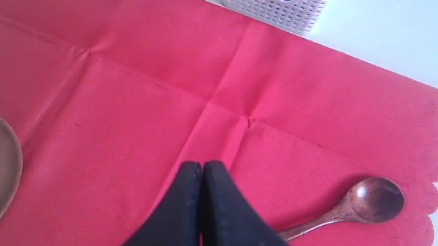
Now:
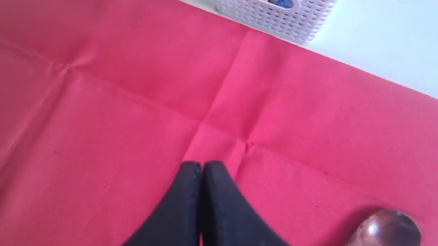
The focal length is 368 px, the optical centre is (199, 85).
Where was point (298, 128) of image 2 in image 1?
[295, 107]
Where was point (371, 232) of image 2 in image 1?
[360, 196]
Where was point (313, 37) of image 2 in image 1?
[310, 27]
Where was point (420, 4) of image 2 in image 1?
[408, 1]
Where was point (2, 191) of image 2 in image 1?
[30, 157]
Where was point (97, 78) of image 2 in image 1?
[115, 61]
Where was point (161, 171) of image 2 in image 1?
[172, 142]
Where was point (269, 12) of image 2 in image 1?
[270, 4]
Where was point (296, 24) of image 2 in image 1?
[295, 15]
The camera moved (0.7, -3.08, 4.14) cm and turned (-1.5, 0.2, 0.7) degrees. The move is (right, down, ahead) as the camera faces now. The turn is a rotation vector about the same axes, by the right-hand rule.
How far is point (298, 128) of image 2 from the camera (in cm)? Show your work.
Match in image 1: (295, 107)
Lens distortion: small
Corrected for the turn = (295, 107) rotated by (1.5, -0.2, -0.7) degrees = (294, 96)
Shift in y = 96 − 128 = -32 px
Pixels from centre = 96 − 85 = 11 px
Depth = (focal length × move down − pixels from centre × move ahead) / shift = (368 × (-3.08) − 11 × 4.14) / (-32) = (-1133.44 − 45.54) / (-32) = -1178.98 / (-32) = 36.8 cm
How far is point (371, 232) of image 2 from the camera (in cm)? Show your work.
Match in image 1: (360, 196)
Lens distortion: small
Corrected for the turn = (360, 196) rotated by (1.5, -0.2, -0.7) degrees = (359, 183)
Shift in y = 183 − 232 = -49 px
Pixels from centre = 183 − 85 = 98 px
Depth = (focal length × move down − pixels from centre × move ahead) / shift = (368 × (-3.08) − 98 × 4.14) / (-49) = (-1133.44 − 405.72) / (-49) = -1539.16 / (-49) = 31.4 cm
